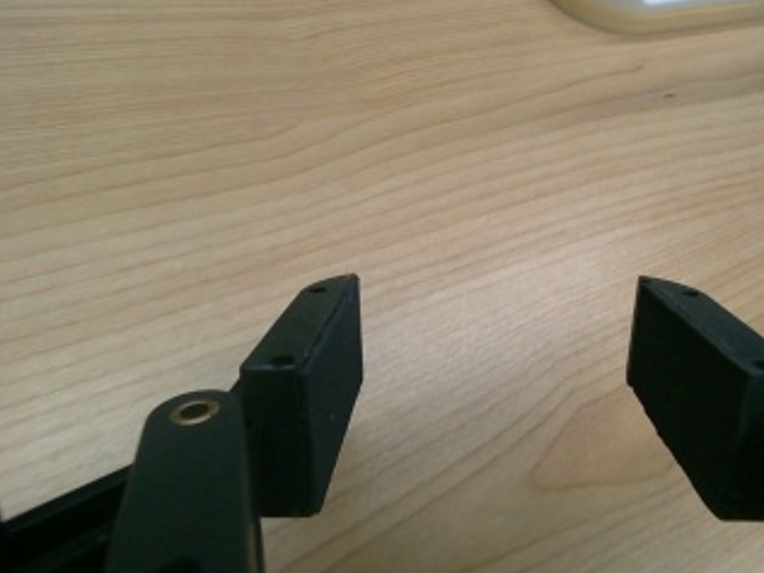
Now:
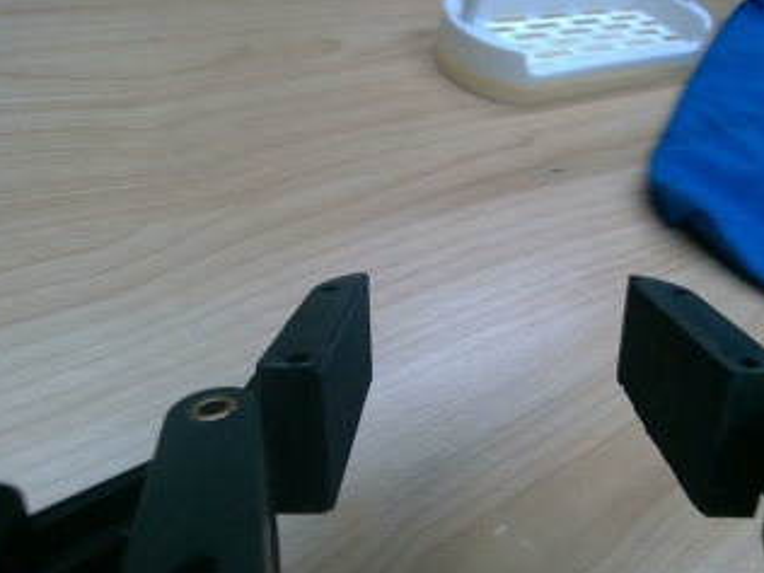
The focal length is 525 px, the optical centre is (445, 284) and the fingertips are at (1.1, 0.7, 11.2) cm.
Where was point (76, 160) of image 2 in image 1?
[235, 63]
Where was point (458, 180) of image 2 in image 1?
[576, 99]
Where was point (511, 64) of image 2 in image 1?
out of view
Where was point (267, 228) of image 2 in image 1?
[409, 130]
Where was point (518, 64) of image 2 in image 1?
out of view
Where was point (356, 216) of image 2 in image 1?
[487, 124]
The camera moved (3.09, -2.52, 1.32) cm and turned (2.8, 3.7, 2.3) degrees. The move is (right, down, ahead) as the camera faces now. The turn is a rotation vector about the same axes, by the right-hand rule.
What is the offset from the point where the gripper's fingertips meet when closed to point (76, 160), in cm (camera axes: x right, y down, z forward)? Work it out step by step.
Match in image 1: (235, 63)
Lens distortion: small
With the camera's turn undone = (235, 63) rotated by (-2.8, -3.7, -2.3) degrees = (191, 96)
Disparity in x = 191 - 76 = 115 px
Pixels from centre = 191 - 445 = -254 px
Depth = (focal length * move right - pixels from centre * move ahead) / disparity = (525 * 3.09 - (-254) * 1.32) / 115 = (1622.25 - (-335.28)) / 115 = 1957.53 / 115 = 17.0 cm
Right of the camera: about -12.1 cm
Down from the camera: about -4.1 cm
Offset = (right, down, depth) - fingertips = (-12.1, -4.1, 17.0) - (1.1, 0.7, 11.2) = (-13.2, -4.8, 5.8) cm
Between the fingers? no
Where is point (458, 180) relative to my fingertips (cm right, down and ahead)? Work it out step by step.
Match in image 1: (576, 99)
Lens distortion: small
With the camera's turn undone = (576, 99) rotated by (-2.8, -3.7, -2.3) degrees = (532, 125)
Disparity in x = 532 - 458 = 74 px
Pixels from centre = 532 - 445 = 87 px
Depth = (focal length * move right - pixels from centre * move ahead) / disparity = (525 * 3.09 - 87 * 1.32) / 74 = (1622.25 - 114.84) / 74 = 1507.41 / 74 = 20.4 cm
Right of the camera = (x - centre x) * depth / focal length = (458 - 445) * 20.4 / 525 = 0.5 cm
Down from the camera = (y - centre y) * depth / focal length = (180 - 284) * 20.4 / 525 = -4.0 cm
Offset = (right, down, depth) - fingertips = (0.5, -4.0, 20.4) - (1.1, 0.7, 11.2) = (-0.6, -4.7, 9.2) cm
Between the fingers? no
